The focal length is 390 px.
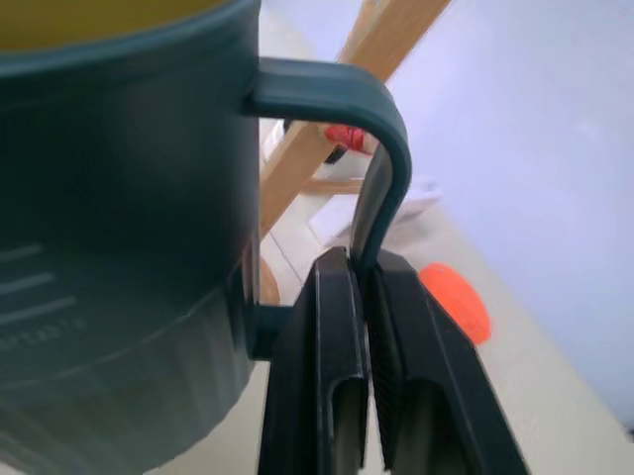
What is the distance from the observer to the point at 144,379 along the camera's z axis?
0.262 feet

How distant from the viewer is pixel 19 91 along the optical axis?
0.05 meters

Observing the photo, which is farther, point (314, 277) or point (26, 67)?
point (314, 277)

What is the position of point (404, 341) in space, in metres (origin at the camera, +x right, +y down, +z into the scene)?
(0.015, 0.017, 0.063)

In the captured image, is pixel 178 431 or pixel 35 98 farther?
pixel 178 431

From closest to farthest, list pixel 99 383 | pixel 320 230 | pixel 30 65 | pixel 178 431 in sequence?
pixel 30 65 < pixel 99 383 < pixel 178 431 < pixel 320 230

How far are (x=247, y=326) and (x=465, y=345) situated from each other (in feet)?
0.17

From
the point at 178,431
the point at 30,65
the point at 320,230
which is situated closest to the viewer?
the point at 30,65

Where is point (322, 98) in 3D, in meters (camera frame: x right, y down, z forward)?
(0.002, -0.022, 0.063)

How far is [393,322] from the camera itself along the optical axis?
0.215 feet

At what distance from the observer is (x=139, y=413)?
0.286 ft

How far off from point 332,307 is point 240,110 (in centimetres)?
3.7

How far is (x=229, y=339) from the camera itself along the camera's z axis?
8.9 cm

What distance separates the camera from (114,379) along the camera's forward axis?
0.246 ft

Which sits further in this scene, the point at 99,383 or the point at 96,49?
the point at 99,383

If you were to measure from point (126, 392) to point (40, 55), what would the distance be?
0.06 metres

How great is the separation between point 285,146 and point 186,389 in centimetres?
14.1

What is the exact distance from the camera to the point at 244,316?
91 millimetres

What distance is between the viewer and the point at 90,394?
0.07 m

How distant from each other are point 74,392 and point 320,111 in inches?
2.70

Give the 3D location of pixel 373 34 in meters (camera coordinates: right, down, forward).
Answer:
(0.026, -0.084, 0.161)

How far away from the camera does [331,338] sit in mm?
62

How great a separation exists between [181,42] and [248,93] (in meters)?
0.01
